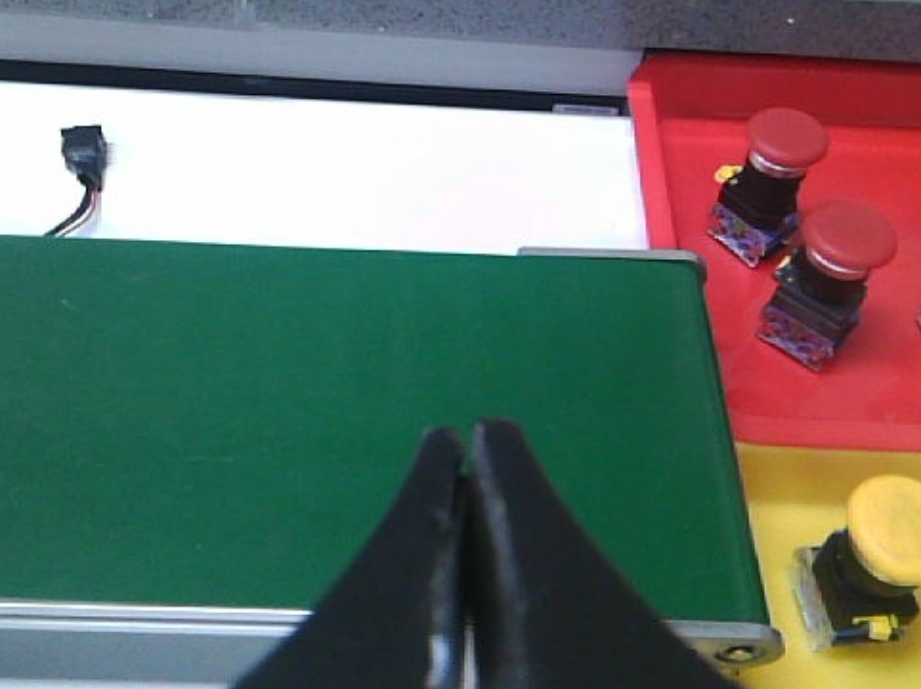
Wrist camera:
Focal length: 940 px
In the gripper's frame, the yellow button seen at 904,529 sits relative to its pointing line, up or down, at 4.9 in down.
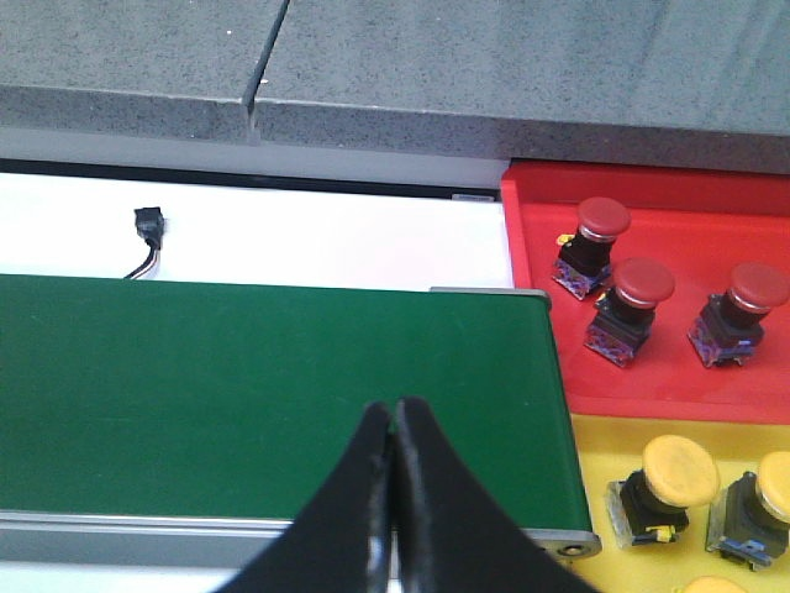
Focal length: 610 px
In the gripper's frame, the yellow button seen at 681,472 sits relative to its pointing line, up or down, at 4.9 in down.
